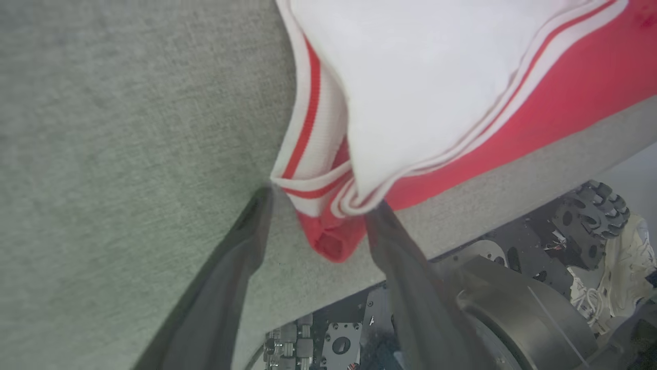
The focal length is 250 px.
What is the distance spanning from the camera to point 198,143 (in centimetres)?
8.4

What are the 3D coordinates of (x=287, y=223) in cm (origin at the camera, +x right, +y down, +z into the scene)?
(-1.8, 2.0, 10.7)

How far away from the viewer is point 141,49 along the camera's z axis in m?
0.075

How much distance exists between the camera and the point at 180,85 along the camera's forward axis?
79 millimetres

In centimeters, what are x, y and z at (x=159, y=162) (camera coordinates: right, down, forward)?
(-5.6, -0.5, 8.3)

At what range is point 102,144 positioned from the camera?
0.254ft

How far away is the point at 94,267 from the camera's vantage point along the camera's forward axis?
8.5cm

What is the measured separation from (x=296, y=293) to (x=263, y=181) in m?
0.062

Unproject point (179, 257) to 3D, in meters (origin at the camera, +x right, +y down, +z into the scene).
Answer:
(-0.056, 0.030, 0.092)

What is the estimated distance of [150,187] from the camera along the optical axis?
0.274ft

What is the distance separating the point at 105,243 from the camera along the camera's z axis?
0.276 feet

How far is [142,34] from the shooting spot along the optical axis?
0.242 feet

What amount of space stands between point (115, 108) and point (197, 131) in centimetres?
2.5

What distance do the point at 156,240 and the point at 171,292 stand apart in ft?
0.076

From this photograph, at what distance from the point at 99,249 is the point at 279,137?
7.4cm

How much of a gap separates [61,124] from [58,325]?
0.250 ft

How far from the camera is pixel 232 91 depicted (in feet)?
0.274

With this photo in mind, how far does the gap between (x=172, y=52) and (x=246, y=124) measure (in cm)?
3.1
